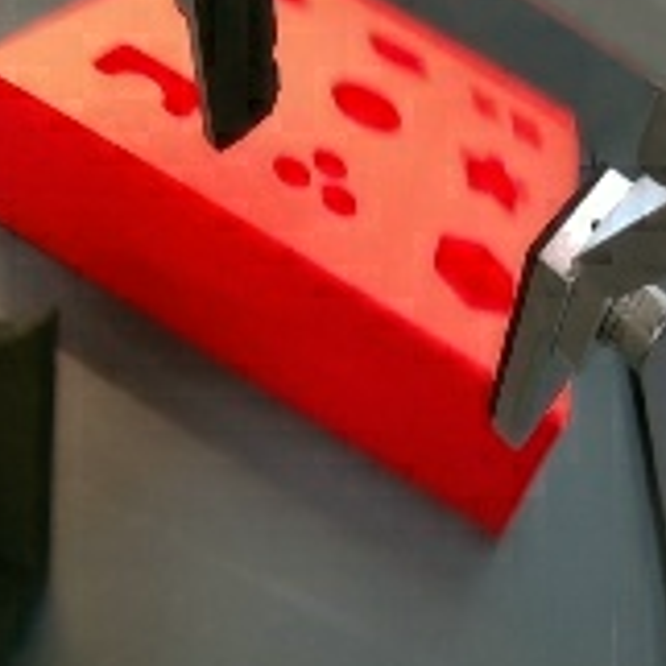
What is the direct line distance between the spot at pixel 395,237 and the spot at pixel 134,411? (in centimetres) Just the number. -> 10.7
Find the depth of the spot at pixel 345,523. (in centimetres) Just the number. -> 22.6
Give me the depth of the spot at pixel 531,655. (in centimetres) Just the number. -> 21.7
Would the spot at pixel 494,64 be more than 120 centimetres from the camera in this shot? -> no
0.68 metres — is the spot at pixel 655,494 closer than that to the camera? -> yes
